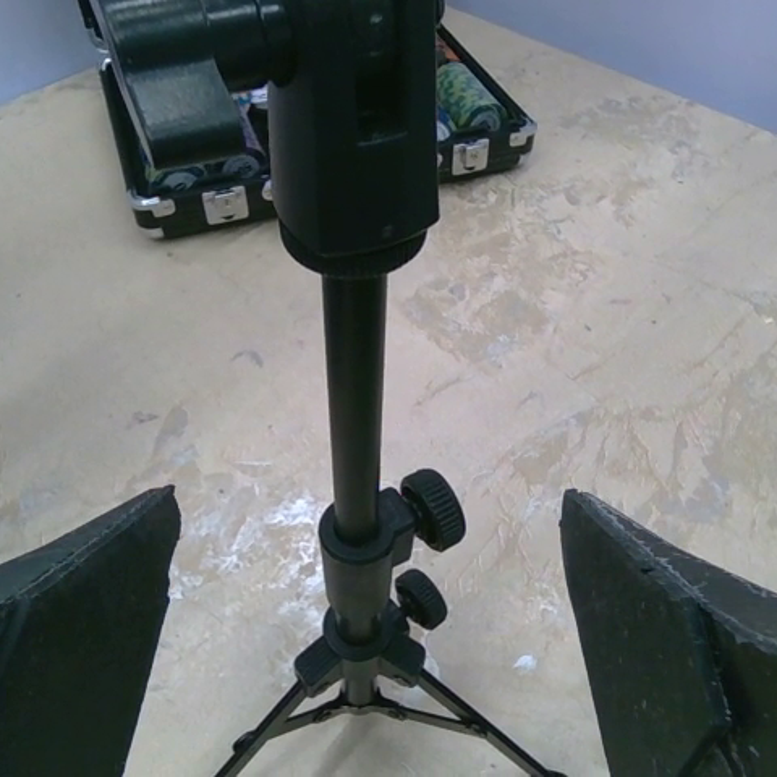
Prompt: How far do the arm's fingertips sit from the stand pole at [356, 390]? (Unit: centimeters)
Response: 3.5 centimeters

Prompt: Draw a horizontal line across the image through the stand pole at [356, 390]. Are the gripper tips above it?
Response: no

